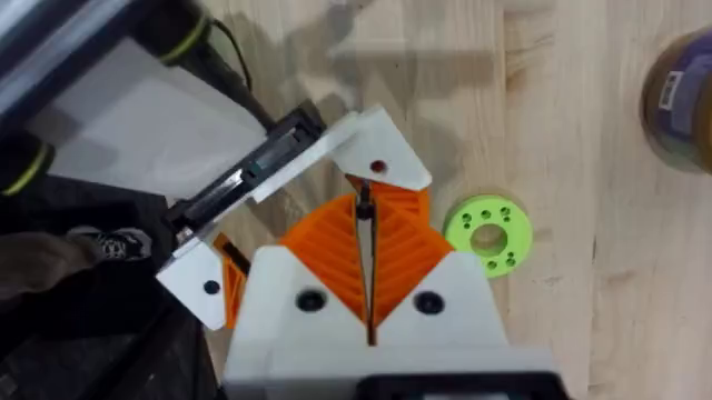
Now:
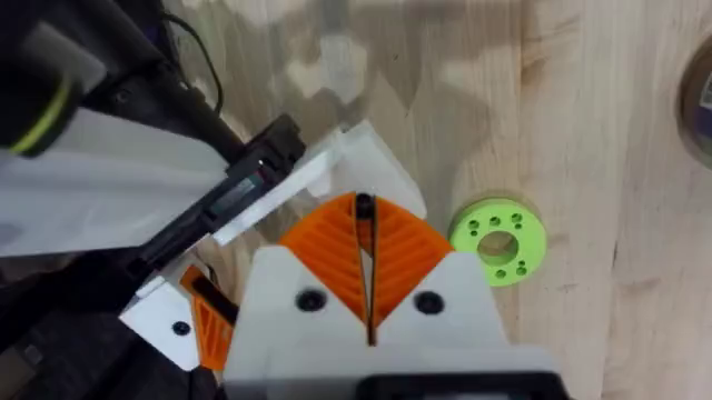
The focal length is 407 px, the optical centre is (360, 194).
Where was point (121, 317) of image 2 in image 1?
[158, 276]
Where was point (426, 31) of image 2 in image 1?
[423, 43]
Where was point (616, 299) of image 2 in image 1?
[598, 291]
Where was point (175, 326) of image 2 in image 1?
[206, 284]
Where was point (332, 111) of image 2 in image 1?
[339, 110]
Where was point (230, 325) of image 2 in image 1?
hidden
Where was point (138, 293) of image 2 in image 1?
[174, 254]
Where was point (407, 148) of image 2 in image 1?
hidden
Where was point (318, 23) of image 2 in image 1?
[328, 37]
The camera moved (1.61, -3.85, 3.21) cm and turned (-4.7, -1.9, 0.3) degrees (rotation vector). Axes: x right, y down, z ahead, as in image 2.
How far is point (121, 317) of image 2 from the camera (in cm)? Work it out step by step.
Same point in image 1: (158, 276)
Lens distortion: small
Without the rotation = (158, 276) rotated by (4.7, 1.9, -0.3) degrees = (177, 242)
Parallax in y = 242 − 317 = -75 px
Pixels from centre = 242 − 194 = 48 px
Depth = (focal length × move down − pixels from centre × move ahead) ÷ parallax = (407 × (-3.85) − 48 × 3.21) ÷ (-75) = (-1566.95 − 154.08) ÷ (-75) = -1721.03 ÷ (-75) = 22.9 cm
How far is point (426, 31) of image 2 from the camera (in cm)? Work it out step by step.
Same point in image 1: (423, 43)
Lens distortion: small
Without the rotation = (423, 43) rotated by (4.7, 1.9, -0.3) degrees = (438, 2)
Parallax in y = 2 − 31 = -29 px
Pixels from centre = 2 − 194 = -192 px
Depth = (focal length × move down − pixels from centre × move ahead) ÷ parallax = (407 × (-3.85) − (-192) × 3.21) ÷ (-29) = (-1566.95 − (-616.32)) ÷ (-29) = -950.63 ÷ (-29) = 32.8 cm
